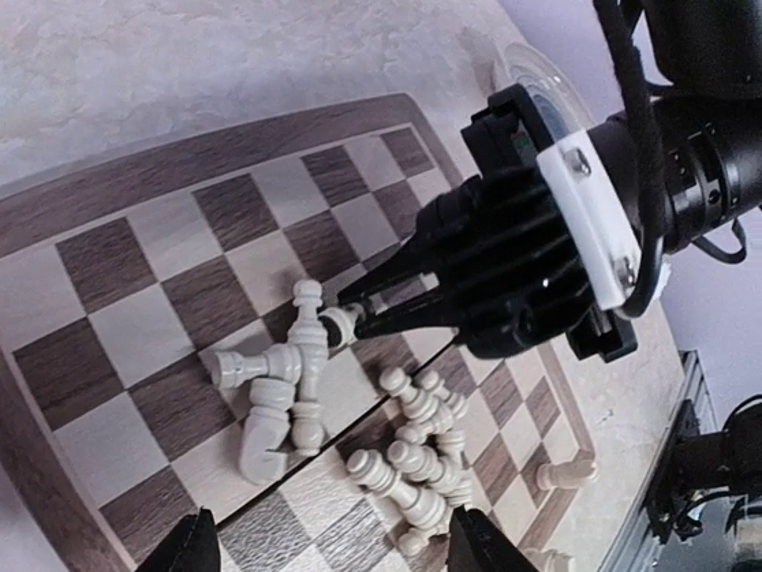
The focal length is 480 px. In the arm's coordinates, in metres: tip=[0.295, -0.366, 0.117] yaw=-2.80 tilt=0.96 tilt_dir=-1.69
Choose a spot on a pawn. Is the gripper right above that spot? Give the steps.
Pawn: at (575, 474)
Where the gripper would land: (210, 511)
Error right in the image ≈ 0.196 m
Error up in the image ≈ 0.002 m
Image right, in the arm's axes = (cos(yaw), sin(yaw)) = (cos(-2.80), sin(-2.80)) = (-0.942, -0.335)
Image up, in the arm's axes = (-sin(yaw), cos(yaw)) = (0.335, -0.942)
Move = error right × image right + error up × image up = 0.196 × (-0.942, -0.335) + 0.002 × (0.335, -0.942) = (-0.184, -0.068) m
Goal = tip + move = (0.295, -0.366) + (-0.184, -0.068) = (0.111, -0.434) m
Length of the move = √((-0.184)² + (-0.068)²) = 0.196 m
Lined up (within 0.02 m)? 0.196 ≥ 0.02, so no
